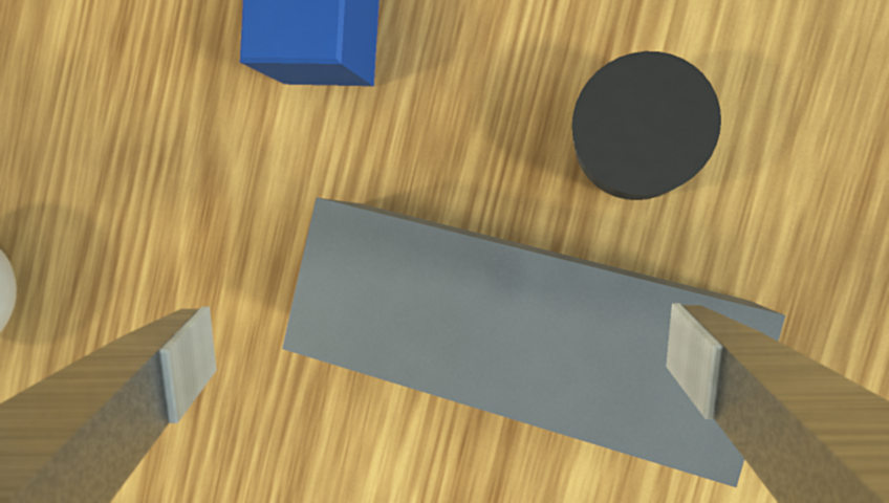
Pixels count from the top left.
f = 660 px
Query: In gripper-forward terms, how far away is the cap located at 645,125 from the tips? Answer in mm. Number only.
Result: 58
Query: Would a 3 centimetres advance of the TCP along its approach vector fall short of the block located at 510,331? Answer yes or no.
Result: Yes
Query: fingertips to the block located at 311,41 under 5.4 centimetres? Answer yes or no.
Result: No
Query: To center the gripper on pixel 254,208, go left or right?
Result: left
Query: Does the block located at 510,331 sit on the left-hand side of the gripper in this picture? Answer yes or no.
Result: No
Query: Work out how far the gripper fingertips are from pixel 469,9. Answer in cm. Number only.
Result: 13.0
